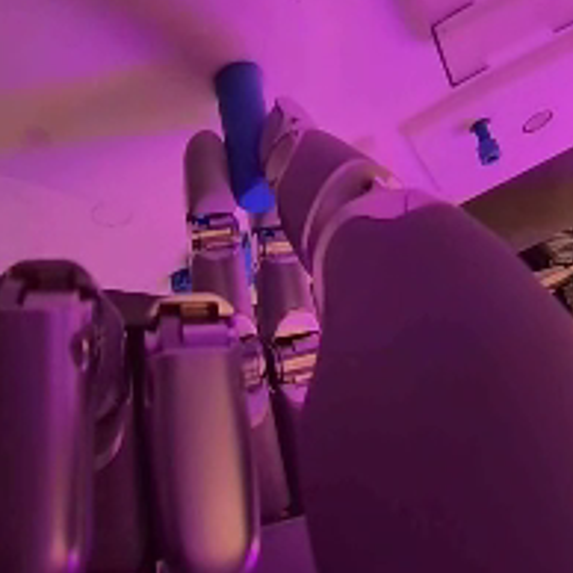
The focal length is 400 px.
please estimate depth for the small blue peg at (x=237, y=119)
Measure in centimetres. Estimated at 13.0 cm.
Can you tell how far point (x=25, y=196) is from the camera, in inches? Depth: 6.6 in.
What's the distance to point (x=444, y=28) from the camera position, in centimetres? The camera is 11.9 cm from point (x=444, y=28).
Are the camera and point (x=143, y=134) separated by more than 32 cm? no
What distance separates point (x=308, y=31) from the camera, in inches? 5.3 in or so.
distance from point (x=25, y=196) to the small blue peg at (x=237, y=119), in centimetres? Straight line: 11.3 cm.
